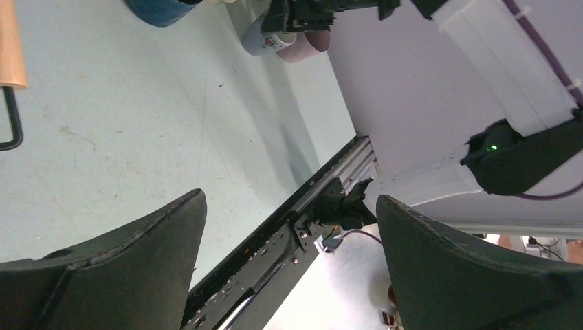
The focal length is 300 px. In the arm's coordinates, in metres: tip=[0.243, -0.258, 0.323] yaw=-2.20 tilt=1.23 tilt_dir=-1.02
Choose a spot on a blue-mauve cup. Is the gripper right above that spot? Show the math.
Blue-mauve cup: pixel (161, 13)
Where the gripper would land: (106, 212)
Error right in the picture ≈ 0.028 m
Error up in the picture ≈ 0.268 m
Picture right, in the arm's axes = (cos(yaw), sin(yaw)) = (cos(-2.20), sin(-2.20)) = (-0.589, -0.808)
Picture up, in the arm's axes = (-sin(yaw), cos(yaw)) = (0.808, -0.589)
Move = error right × picture right + error up × picture up = 0.028 × (-0.589, -0.808) + 0.268 × (0.808, -0.589) = (0.200, -0.180) m
New position = tip + move = (0.243, -0.258) + (0.200, -0.180) = (0.443, -0.438) m
Length of the move = √(0.200² + (-0.180)²) = 0.269 m
Lined up (within 0.02 m)? 0.269 ≥ 0.02, so no
